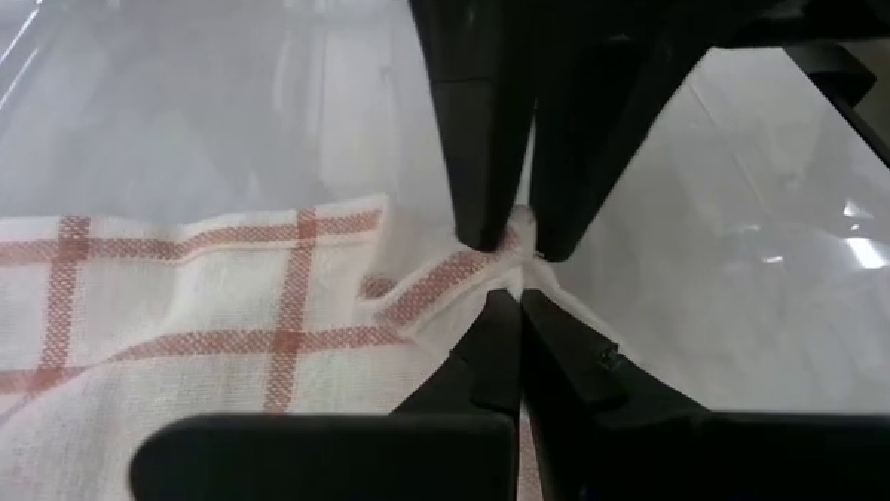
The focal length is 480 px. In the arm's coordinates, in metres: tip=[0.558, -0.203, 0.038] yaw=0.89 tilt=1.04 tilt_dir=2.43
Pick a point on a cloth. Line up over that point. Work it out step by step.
Cloth: pixel (294, 312)
Spot straight below the gripper: (504, 374)
Offset right in the picture ≈ -0.060 m
Offset up in the picture ≈ 0.017 m
Picture right, in the arm's axes = (cos(yaw), sin(yaw)) = (cos(0.89), sin(0.89)) = (0.629, 0.777)
Picture up, in the arm's axes = (-sin(yaw), cos(yaw)) = (-0.777, 0.629)
Move = offset right * picture right + offset up * picture up = -0.060 * (0.629, 0.777) + 0.017 * (-0.777, 0.629) = (-0.051, -0.036) m
Target = tip + move = (0.558, -0.203) + (-0.051, -0.036) = (0.507, -0.239) m
Length of the move = sqrt((-0.051)^2 + (-0.036)^2) = 0.062 m
Lined up to begin with (within 0.02 m)? 0.062 >= 0.02, so no
